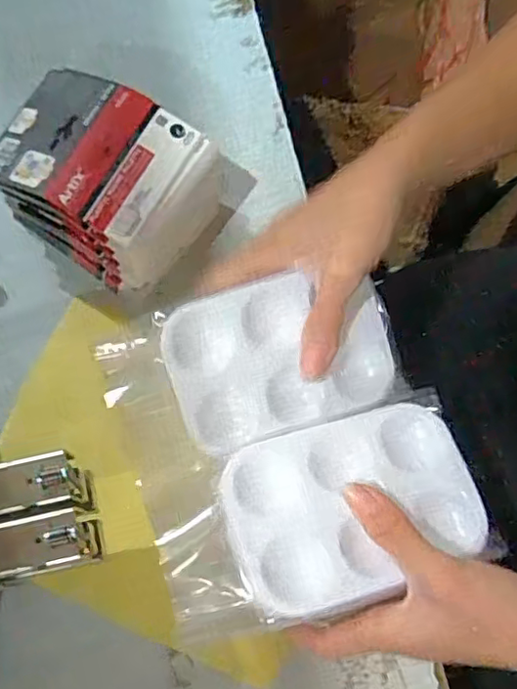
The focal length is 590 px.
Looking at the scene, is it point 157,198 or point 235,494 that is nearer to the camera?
point 235,494

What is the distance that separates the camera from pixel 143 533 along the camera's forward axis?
382 mm

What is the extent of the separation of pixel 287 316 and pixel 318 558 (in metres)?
0.130

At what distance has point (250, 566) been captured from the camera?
27.5cm

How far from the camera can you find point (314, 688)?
351 mm

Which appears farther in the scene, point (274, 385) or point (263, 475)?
point (274, 385)

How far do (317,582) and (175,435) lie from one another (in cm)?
17.9

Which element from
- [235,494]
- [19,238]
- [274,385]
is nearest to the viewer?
[235,494]

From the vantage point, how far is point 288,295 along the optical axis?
33.2 centimetres

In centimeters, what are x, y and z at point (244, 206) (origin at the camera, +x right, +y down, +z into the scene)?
(-1.4, -10.5, 48.6)

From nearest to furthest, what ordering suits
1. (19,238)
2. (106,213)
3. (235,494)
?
(235,494) < (106,213) < (19,238)

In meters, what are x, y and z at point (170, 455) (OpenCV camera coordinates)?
(-0.065, 0.082, 0.415)

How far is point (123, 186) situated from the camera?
15.75 inches

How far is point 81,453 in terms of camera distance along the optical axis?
404 millimetres

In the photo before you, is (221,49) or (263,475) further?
(221,49)

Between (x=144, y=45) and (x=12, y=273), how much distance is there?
24.6cm

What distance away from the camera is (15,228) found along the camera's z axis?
18.34 inches

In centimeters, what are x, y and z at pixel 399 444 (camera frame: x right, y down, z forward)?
(7.1, 5.3, 31.3)

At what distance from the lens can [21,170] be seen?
397 millimetres

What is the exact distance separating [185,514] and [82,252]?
8.18 inches

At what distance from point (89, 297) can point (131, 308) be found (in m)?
0.037

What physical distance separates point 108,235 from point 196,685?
0.974 ft

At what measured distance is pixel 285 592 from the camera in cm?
27.2
